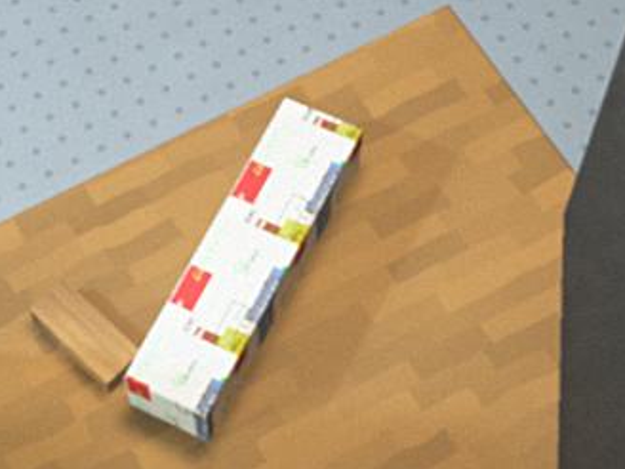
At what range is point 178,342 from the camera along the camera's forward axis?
2.500 feet

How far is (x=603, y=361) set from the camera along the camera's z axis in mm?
534

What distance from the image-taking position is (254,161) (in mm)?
809

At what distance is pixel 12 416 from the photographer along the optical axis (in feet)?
2.566

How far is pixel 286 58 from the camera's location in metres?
1.682

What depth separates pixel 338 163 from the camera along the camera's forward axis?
80.9 cm

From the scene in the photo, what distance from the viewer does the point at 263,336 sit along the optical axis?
0.799m

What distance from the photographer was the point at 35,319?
2.626 feet
